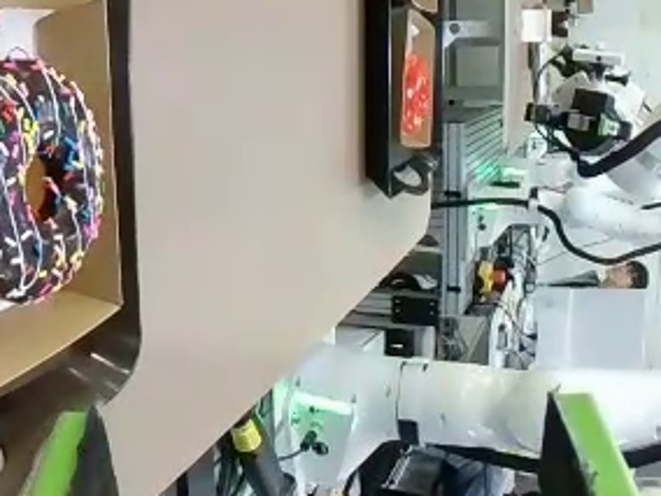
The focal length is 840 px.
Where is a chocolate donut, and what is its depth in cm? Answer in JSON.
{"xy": [8, 115], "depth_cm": 28.8}
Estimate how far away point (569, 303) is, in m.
2.637
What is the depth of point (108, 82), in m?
0.361
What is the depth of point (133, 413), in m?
0.453
